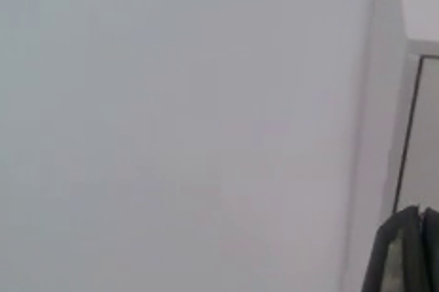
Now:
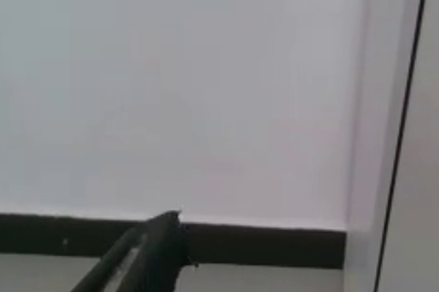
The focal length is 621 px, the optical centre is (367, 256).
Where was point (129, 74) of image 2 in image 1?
[165, 246]
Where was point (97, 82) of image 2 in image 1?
[139, 250]
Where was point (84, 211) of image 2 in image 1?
out of view
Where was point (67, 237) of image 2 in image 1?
out of view
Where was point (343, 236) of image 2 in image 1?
out of view
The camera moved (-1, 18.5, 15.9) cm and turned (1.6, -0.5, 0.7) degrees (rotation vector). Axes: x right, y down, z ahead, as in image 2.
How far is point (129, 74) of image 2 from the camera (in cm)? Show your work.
Match in image 1: (165, 246)
Lens distortion: small
With the camera's turn undone = (165, 246) rotated by (-1.6, 0.5, -0.7) degrees = (171, 266)
Disparity in y = 266 − 74 = 192 px
Pixels from centre = 266 − 256 = 10 px
Depth = (focal length × move down − pixels from centre × move ahead) / disparity = (621 × 18.5 − 10 × 15.9) / 192 = (11488.5 − 159) / 192 = 11329.5 / 192 = 59.0 cm
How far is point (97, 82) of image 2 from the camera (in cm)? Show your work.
Match in image 1: (139, 250)
Lens distortion: small
With the camera's turn undone = (139, 250) rotated by (-1.6, 0.5, -0.7) degrees = (145, 270)
Disparity in y = 270 − 82 = 188 px
Pixels from centre = 270 − 256 = 14 px
Depth = (focal length × move down − pixels from centre × move ahead) / disparity = (621 × 18.5 − 14 × 15.9) / 188 = (11488.5 − 222.6) / 188 = 11265.9 / 188 = 59.9 cm
